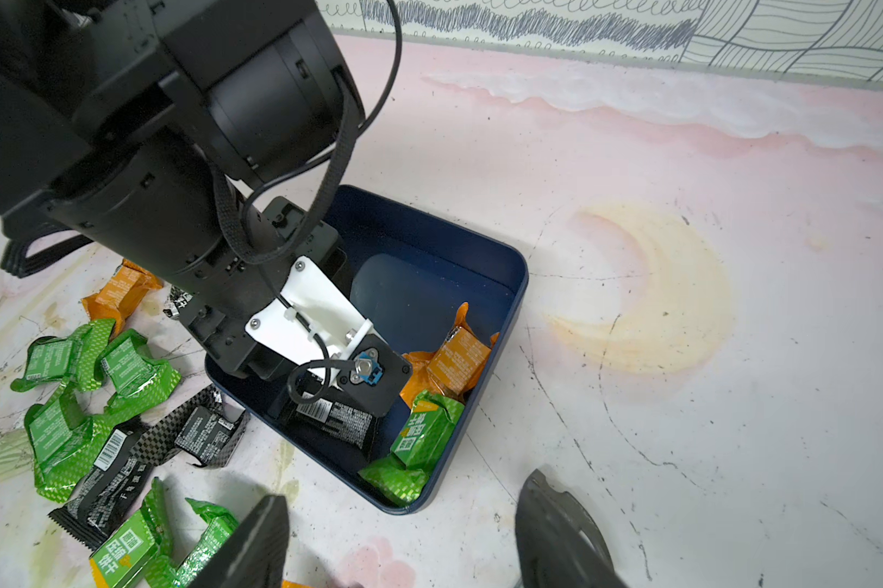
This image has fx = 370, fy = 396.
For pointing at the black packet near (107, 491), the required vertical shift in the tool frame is down.
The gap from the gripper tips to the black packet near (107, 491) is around 29.4 cm.
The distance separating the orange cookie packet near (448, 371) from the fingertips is 18.0 cm.
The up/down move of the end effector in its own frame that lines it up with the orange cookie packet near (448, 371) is 7.4 cm down.
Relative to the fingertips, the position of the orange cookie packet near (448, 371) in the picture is higher.
